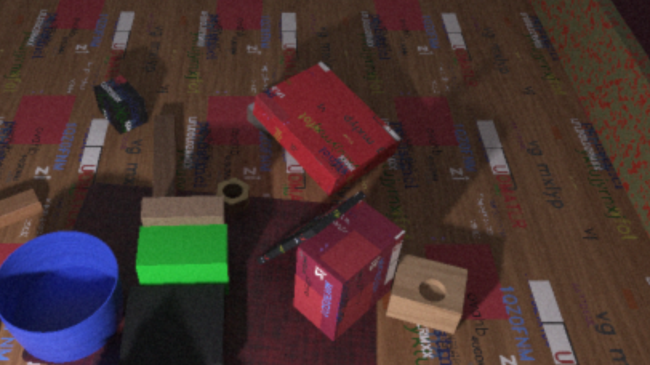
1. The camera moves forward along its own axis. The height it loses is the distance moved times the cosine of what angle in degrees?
43 degrees
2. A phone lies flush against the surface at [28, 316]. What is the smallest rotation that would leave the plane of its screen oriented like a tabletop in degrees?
0 degrees
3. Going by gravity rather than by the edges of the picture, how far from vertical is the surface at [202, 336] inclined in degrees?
90 degrees
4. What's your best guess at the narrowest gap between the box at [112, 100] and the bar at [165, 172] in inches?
0.4 in
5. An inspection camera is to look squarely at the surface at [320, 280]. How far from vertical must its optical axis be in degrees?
90 degrees
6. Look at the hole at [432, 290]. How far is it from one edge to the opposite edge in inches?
1.1 in
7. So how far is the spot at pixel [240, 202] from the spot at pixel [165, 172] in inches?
4.3 in
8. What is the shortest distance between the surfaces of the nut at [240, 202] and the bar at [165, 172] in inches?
1.9 in
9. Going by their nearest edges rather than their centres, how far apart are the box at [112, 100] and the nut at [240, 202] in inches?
6.7 in
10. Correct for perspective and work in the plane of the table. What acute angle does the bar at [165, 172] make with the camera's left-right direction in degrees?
81 degrees
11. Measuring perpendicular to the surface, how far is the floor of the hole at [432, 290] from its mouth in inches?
0.3 in
